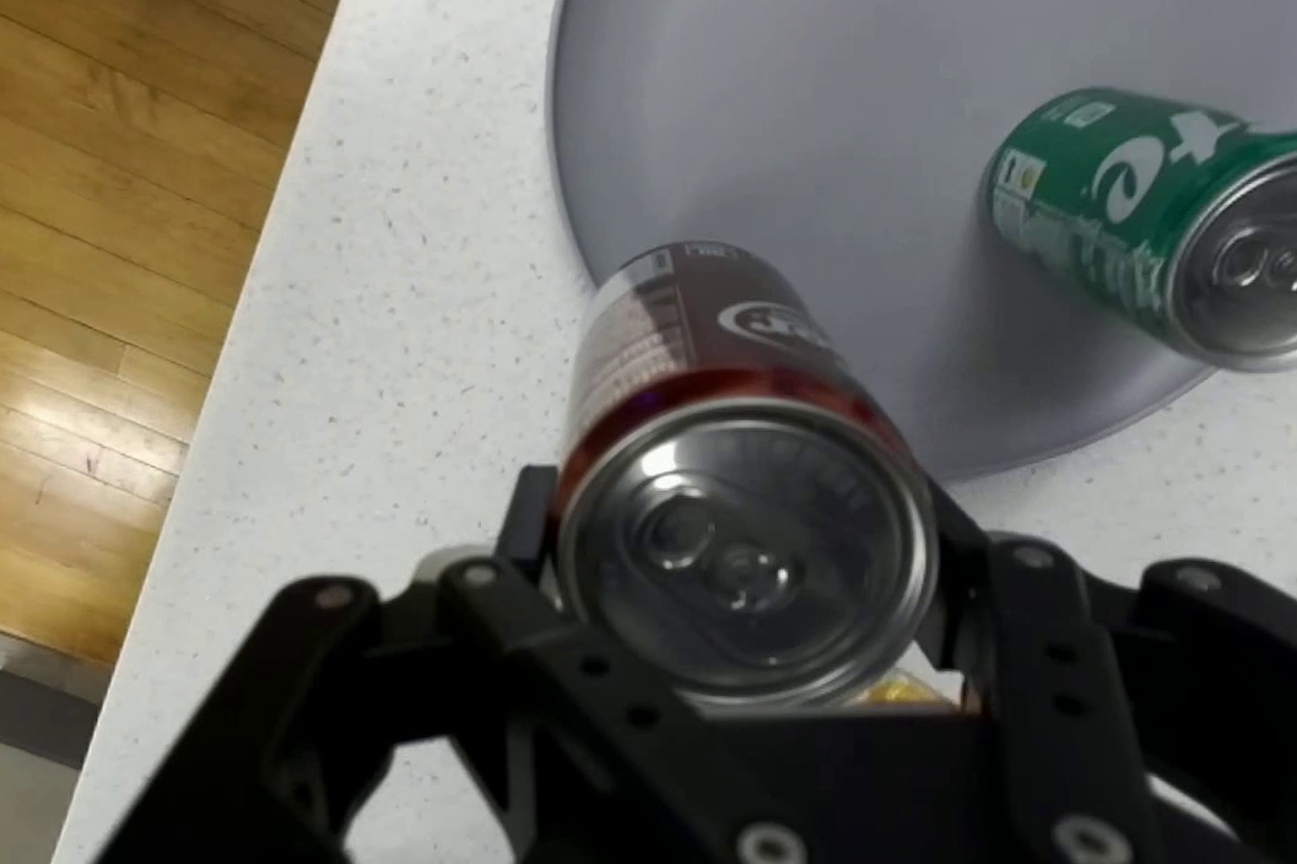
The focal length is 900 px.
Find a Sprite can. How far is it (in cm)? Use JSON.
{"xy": [1158, 196], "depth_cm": 21.4}
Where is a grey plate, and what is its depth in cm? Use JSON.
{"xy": [788, 113], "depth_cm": 29.3}
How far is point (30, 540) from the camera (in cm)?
140.1
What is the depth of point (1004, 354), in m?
0.324
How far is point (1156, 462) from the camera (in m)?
0.344
